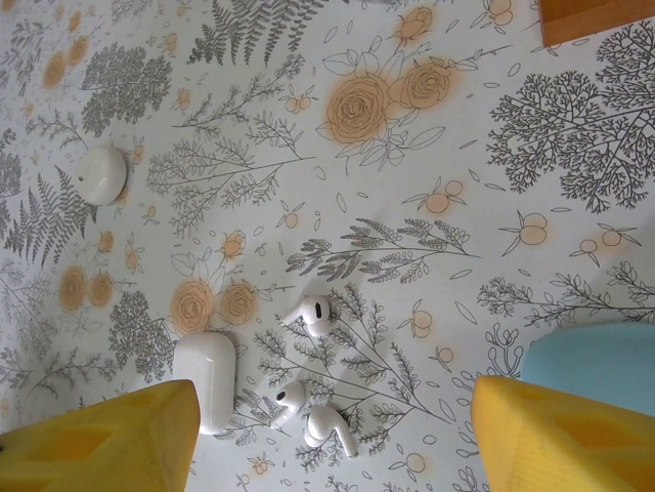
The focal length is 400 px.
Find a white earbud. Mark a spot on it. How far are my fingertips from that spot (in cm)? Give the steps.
Where the fingertips would meet: pixel (335, 398), depth ~ 9.3 cm
White earbud: pixel (323, 420), depth ~ 20.8 cm
Ahead = object depth - fingertip depth = 20.8 - 9.3 = 11.5 cm
Right of the fingertips ~ -0.5 cm
Down from the fingertips ~ 5.6 cm
Straight-line distance = sqrt(ahead**2 + right**2 + down**2) = sqrt(11.5**2 + (-0.5)**2 + 5.6**2) = 12.8 cm
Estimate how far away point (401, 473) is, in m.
0.197
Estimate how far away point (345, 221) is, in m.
0.231
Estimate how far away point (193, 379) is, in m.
0.240
